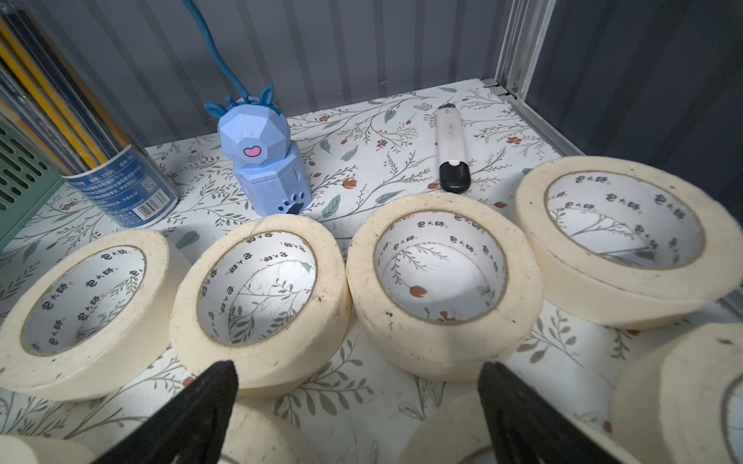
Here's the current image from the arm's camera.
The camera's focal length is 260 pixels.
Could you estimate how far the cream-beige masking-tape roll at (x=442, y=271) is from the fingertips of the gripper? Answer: around 126 mm
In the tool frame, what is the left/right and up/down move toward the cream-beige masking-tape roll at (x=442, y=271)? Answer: right by 62 mm and down by 31 mm
